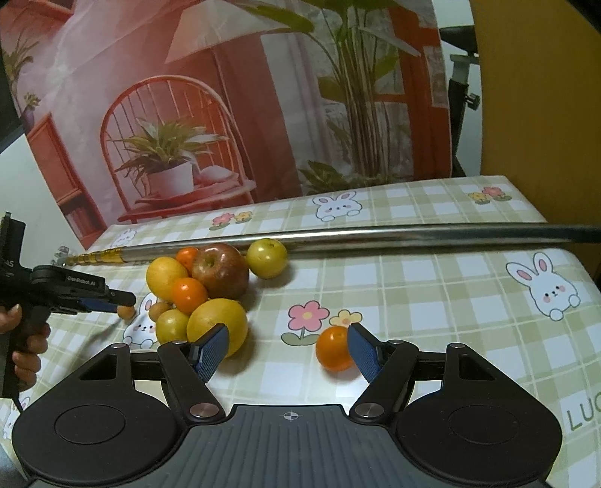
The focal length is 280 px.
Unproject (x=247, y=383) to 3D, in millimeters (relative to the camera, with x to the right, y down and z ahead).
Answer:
(-37, 109, 233)

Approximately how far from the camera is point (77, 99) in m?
0.513

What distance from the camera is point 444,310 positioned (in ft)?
0.769

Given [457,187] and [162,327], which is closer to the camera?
[162,327]

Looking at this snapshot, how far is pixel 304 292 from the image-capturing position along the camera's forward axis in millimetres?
303

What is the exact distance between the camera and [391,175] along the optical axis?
0.621m

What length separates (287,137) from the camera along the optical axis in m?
0.603

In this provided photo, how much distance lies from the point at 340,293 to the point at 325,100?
459 millimetres

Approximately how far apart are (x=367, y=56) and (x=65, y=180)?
942 mm

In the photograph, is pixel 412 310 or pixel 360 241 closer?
pixel 412 310

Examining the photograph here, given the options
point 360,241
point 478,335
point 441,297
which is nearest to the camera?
point 478,335

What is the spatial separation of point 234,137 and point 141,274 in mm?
389

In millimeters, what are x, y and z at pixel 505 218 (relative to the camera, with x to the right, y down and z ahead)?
(302, -62, 302)

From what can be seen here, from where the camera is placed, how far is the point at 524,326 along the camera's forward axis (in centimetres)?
18.8

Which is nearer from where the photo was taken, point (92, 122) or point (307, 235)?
point (307, 235)

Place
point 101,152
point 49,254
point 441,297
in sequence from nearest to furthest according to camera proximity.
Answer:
point 441,297
point 101,152
point 49,254

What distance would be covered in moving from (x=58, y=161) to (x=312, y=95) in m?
0.800

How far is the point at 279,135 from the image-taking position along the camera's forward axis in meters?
0.602

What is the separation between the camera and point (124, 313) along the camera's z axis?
12.81 inches

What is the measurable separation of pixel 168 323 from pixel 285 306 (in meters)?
0.123

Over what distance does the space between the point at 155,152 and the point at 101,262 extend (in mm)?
326

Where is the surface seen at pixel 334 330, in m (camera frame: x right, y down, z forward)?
(0.036, 0.053, 0.213)

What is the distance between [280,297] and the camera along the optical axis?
30.6 cm
